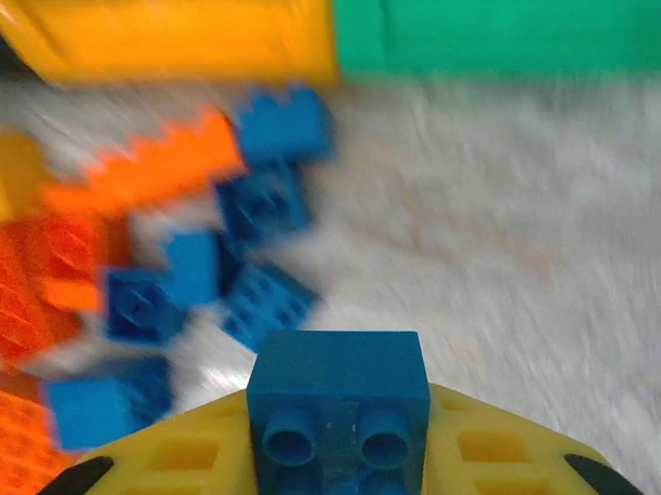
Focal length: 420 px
Operator: Would you say point (280, 379) or point (493, 173) is farther from the camera?
Robot: point (493, 173)
Operator: From this vantage point, how far off is the blue lego at (336, 369)? Measure in centimetres. A rough figure will do. Say it as you would aloud.
Robot: eight centimetres
Operator: Depth check: which is nearer the camera, point (114, 276) or point (354, 423)?
Robot: point (354, 423)
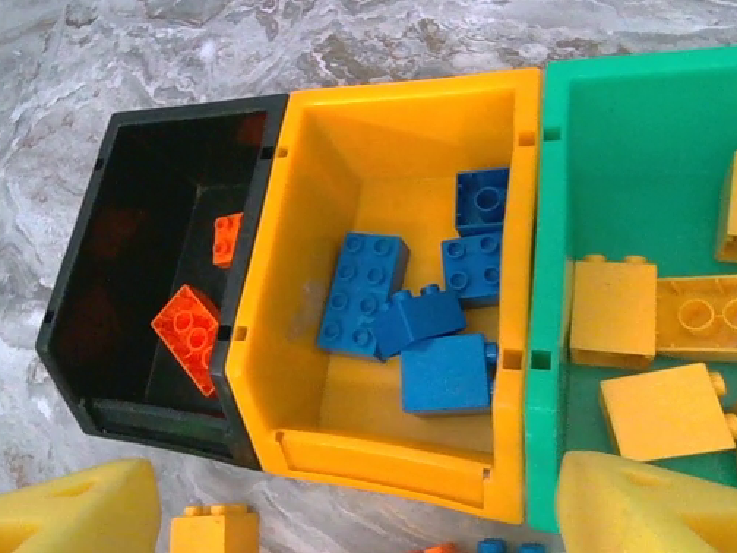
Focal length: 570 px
Operator: Would you say the black bin at (79, 310) or the green bin at (642, 106) is farther from the camera?
Robot: the black bin
Operator: From this vantage point, how far off is point (278, 451)? Measure in centimetres. A rough figure will do. Say it as you would aloud.
Robot: twenty-six centimetres
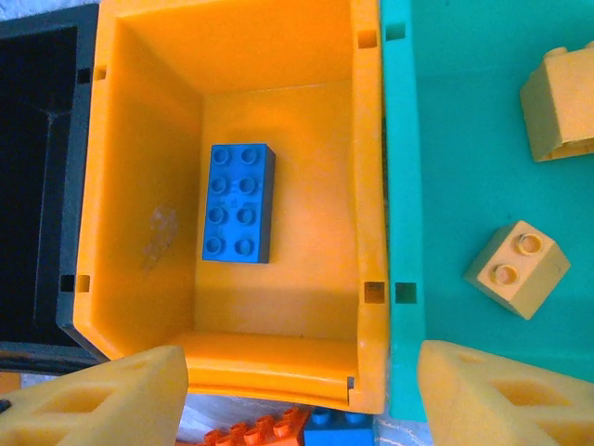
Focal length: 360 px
Operator: Would you say the green bin at (446, 140) or the black bin at (41, 167) is farther from the camera?
Robot: the black bin
Operator: From this vantage point, how far off is point (482, 306)? Measure in centimetres. A rough figure will do. Say it as you would aloud.
Robot: eighteen centimetres
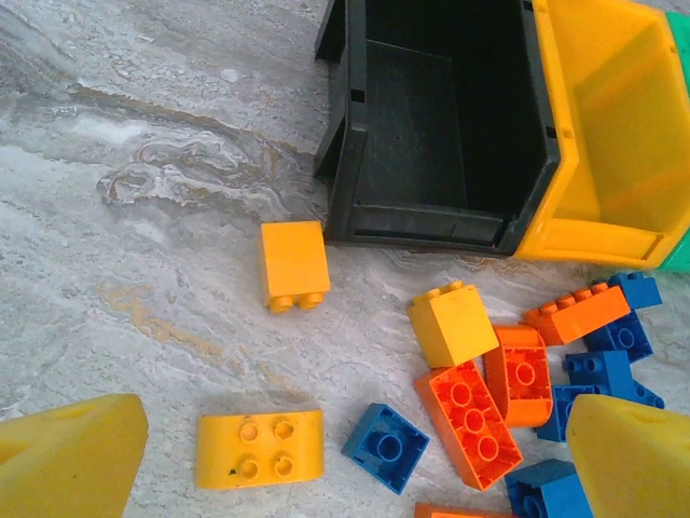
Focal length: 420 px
Operator: From this vantage point, how far off is the yellow curved brick at (259, 448)? Measure in centimetres. A rough figure will do. Say it as you would aloud.
Robot: twenty centimetres
